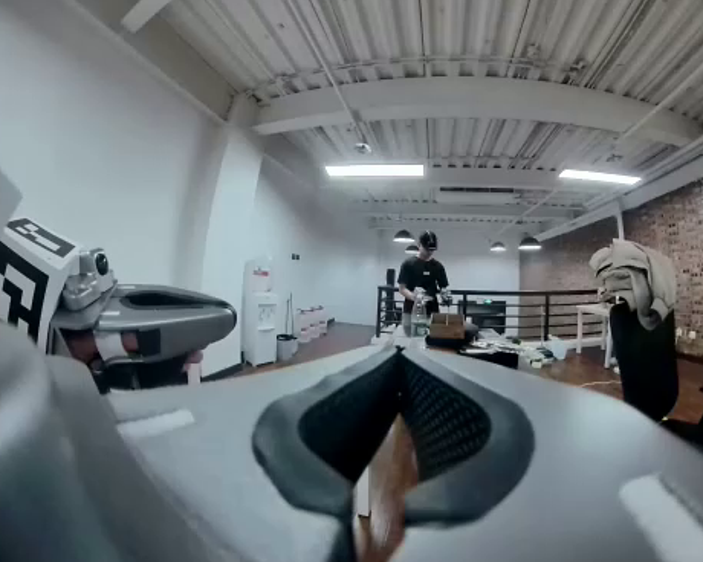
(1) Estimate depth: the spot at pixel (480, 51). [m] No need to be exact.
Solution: It's about 1.11 metres away.
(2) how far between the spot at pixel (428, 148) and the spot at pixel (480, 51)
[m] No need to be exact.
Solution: My estimate is 1.74 metres.
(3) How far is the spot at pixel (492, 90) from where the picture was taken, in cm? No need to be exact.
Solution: The camera is 136 centimetres from the spot at pixel (492, 90).
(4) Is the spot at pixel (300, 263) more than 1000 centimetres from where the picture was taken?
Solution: No.
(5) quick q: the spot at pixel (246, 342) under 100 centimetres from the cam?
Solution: No.
